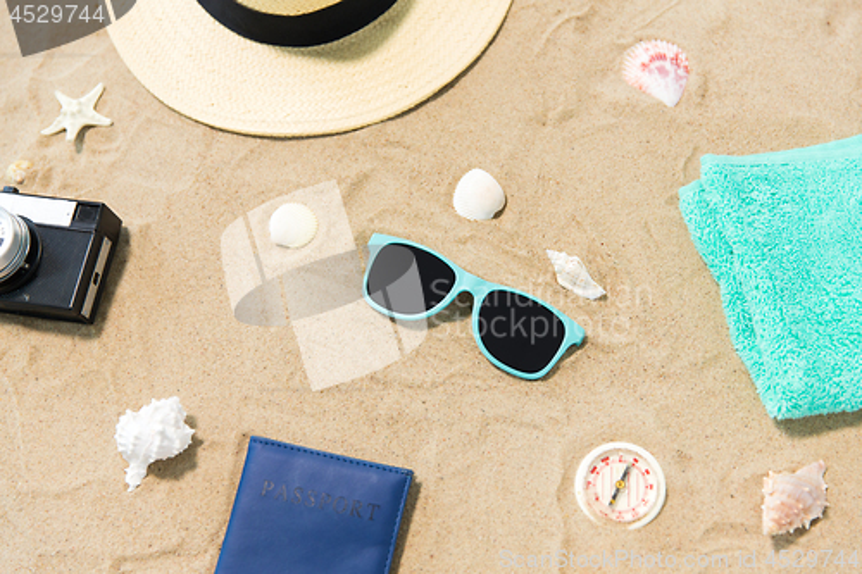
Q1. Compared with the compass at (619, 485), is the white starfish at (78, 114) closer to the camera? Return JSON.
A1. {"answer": false}

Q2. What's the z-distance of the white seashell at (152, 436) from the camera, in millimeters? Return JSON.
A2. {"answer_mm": 394}

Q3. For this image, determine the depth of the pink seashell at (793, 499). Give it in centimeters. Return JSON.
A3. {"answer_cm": 38.5}

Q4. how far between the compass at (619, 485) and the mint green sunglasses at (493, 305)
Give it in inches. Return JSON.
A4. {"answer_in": 5.0}

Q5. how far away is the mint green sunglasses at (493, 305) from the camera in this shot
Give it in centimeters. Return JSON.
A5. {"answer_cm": 41.9}

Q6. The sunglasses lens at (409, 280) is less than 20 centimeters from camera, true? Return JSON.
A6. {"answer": false}

